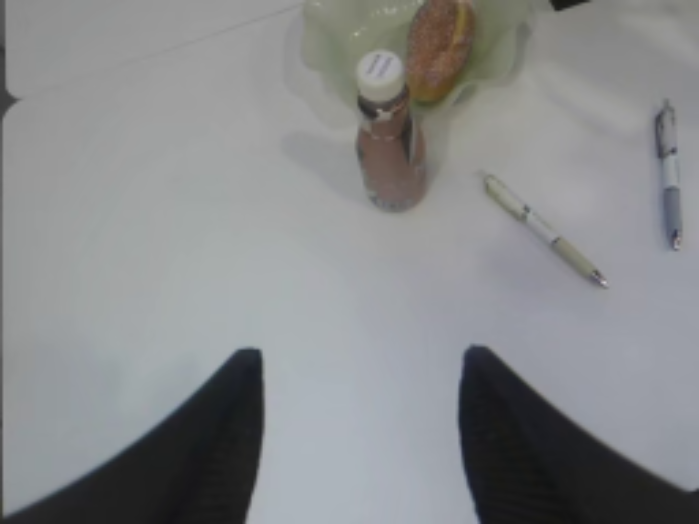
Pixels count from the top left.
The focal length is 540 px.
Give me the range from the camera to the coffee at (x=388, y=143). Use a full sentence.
The camera is separated from the coffee at (x=388, y=143) by 40.8 cm.

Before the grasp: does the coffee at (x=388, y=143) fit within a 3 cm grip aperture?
no

